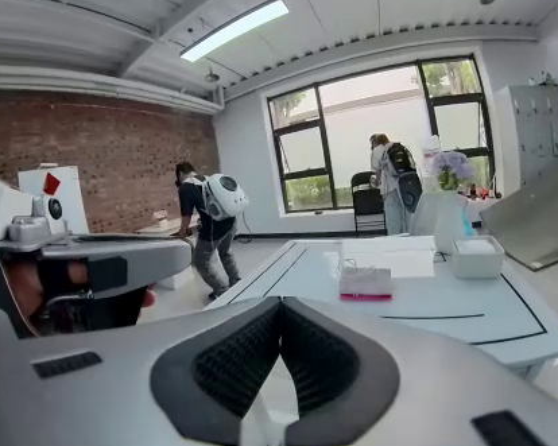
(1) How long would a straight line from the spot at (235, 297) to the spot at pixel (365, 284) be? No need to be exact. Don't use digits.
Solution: thirty-six centimetres
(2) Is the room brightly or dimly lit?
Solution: Brightly lit.
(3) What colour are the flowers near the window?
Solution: The flowers are a pale purple.
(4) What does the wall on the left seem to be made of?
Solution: Reddish-brown brick.
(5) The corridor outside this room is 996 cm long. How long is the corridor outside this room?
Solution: 996 cm.
